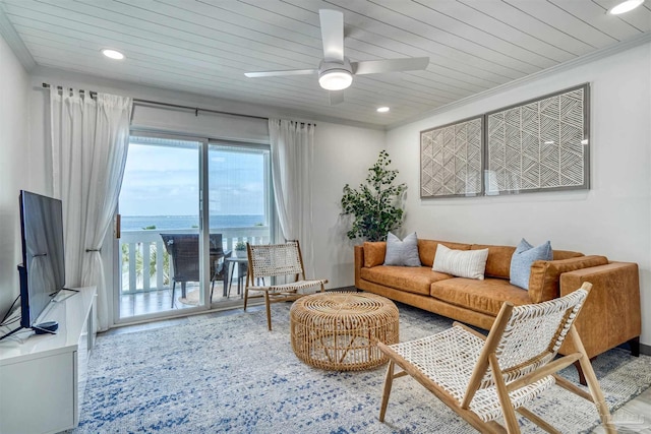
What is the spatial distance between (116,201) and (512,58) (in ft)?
12.9

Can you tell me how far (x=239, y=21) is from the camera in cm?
222

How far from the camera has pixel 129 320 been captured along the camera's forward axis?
10.9ft

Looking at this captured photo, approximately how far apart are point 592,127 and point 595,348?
1824 millimetres

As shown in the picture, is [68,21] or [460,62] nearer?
[68,21]

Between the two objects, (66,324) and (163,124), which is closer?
(66,324)

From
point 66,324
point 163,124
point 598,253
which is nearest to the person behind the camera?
point 66,324

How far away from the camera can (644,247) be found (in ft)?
8.13

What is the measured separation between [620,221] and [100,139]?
15.3ft

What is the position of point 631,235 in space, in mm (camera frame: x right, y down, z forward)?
(2433, 146, 2543)

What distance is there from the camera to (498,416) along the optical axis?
48.9 inches

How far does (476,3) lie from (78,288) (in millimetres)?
3876

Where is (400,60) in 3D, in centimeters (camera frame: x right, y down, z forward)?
(49, -104, 211)

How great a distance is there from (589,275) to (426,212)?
7.65ft

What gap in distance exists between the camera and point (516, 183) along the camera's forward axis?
10.9 feet

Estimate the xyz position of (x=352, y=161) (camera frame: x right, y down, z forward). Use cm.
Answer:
(40, -82, 469)

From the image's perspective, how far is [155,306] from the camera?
352cm

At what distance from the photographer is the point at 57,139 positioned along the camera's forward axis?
2910 millimetres

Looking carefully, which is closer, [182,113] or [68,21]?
[68,21]

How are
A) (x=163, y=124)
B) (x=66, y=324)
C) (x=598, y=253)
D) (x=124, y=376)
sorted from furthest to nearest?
(x=163, y=124), (x=598, y=253), (x=124, y=376), (x=66, y=324)

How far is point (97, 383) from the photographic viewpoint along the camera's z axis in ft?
7.04

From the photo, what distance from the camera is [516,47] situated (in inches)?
103

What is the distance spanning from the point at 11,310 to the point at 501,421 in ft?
10.7
